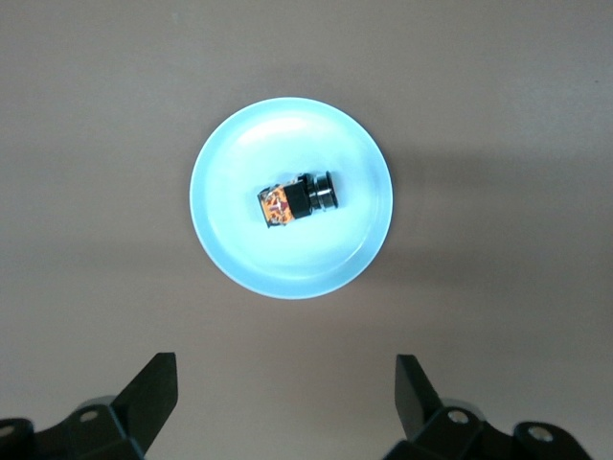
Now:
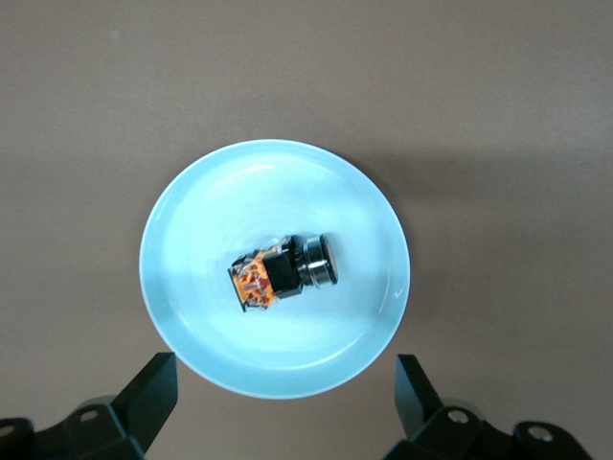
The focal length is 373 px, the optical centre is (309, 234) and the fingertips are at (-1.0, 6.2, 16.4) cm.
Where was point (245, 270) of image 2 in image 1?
[270, 196]
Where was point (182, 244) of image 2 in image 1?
[221, 178]
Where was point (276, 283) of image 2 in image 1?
[293, 205]
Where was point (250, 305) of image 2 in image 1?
[273, 223]
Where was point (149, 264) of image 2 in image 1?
[197, 193]
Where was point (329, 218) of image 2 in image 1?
[333, 161]
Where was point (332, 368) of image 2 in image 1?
[329, 279]
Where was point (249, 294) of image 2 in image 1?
[272, 214]
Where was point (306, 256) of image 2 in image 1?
[315, 186]
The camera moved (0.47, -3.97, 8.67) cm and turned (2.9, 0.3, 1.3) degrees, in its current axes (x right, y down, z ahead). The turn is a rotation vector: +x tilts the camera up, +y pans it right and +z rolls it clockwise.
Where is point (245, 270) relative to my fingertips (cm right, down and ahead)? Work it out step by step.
In image 1: (270, 196)
Lens distortion: small
With the camera's turn undone = (270, 196) rotated by (-2.9, -0.3, -1.3) degrees = (268, 216)
Parallax in y = 216 − 270 = -54 px
Pixels from centre = 216 − 234 = -18 px
Depth = (focal length × move down − pixels from centre × move ahead) ÷ parallax = (373 × (-3.97) − (-18) × 8.67) ÷ (-54) = (-1480.81 − (-156.06)) ÷ (-54) = -1324.75 ÷ (-54) = 24.5 cm
Right of the camera = (x − centre x) × depth ÷ focal length = (245 − 309) × 24.5 ÷ 373 = -4.2 cm
Down from the camera = (y − centre y) × depth ÷ focal length = (270 − 234) × 24.5 ÷ 373 = 2.4 cm
Offset = (right, down, depth) − fingertips = (-4.2, 2.4, 24.5) − (-1.0, 6.2, 16.4) = (-3.2, -3.8, 8.1) cm
Would the fingertips close on that exact spot? no
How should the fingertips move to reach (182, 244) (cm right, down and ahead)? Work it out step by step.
In image 1: (221, 178)
Lens distortion: small
With the camera's turn undone = (221, 178) rotated by (-2.9, -0.3, -1.3) degrees = (218, 199)
Parallax in y = 199 − 244 = -45 px
Pixels from centre = 199 − 234 = -35 px
Depth = (focal length × move down − pixels from centre × move ahead) ÷ parallax = (373 × (-3.97) − (-35) × 8.67) ÷ (-45) = (-1480.81 − (-303.45)) ÷ (-45) = -1177.36 ÷ (-45) = 26.2 cm
Right of the camera = (x − centre x) × depth ÷ focal length = (182 − 309) × 26.2 ÷ 373 = -8.9 cm
Down from the camera = (y − centre y) × depth ÷ focal length = (244 − 234) × 26.2 ÷ 373 = 0.7 cm
Offset = (right, down, depth) − fingertips = (-8.9, 0.7, 26.2) − (-1.0, 6.2, 16.4) = (-7.9, -5.5, 9.8) cm
Would the fingertips close on that exact spot? no
